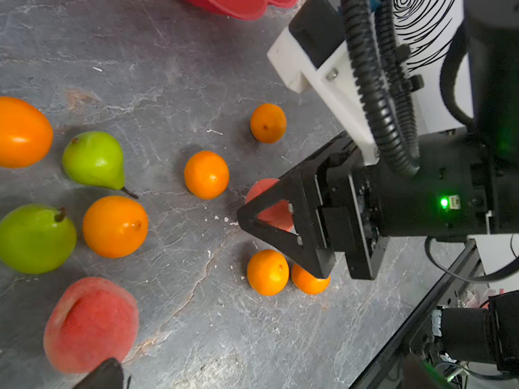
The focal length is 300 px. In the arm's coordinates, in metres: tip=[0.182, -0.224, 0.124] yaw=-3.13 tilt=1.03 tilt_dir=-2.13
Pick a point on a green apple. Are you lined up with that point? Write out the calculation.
Green apple: pixel (36, 233)
Spot straight below the gripper: (131, 341)
Gap right in the image ≈ -0.059 m
Gap up in the image ≈ 0.047 m
Image right, in the arm's axes = (cos(yaw), sin(yaw)) = (cos(-3.13), sin(-3.13)) = (-1.000, -0.012)
Image up, in the arm's axes = (-sin(yaw), cos(yaw)) = (0.012, -1.000)
Move = gap right × image right + gap up × image up = -0.059 × (-1.000, -0.012) + 0.047 × (0.012, -1.000) = (0.060, -0.046) m
Target = tip + move = (0.182, -0.224) + (0.060, -0.046) = (0.242, -0.270) m
Distance to move = √(0.060² + (-0.046)²) = 0.076 m
Lined up (within 0.02 m)? 0.076 ≥ 0.02, so no
